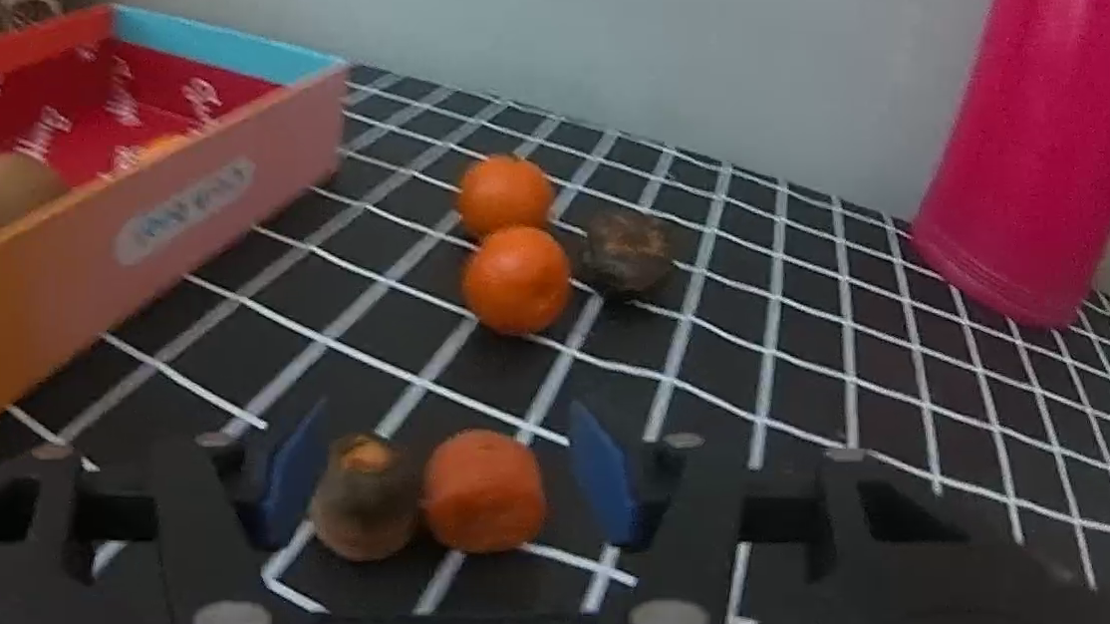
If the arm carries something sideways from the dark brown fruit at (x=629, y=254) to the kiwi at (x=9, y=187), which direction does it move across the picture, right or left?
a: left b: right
a

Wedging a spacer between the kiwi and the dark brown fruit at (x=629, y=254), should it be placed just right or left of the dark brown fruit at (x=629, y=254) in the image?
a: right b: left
b

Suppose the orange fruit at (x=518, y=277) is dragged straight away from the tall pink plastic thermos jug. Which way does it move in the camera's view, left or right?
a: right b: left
b

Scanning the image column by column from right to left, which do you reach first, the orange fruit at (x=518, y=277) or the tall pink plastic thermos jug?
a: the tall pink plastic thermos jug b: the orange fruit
a

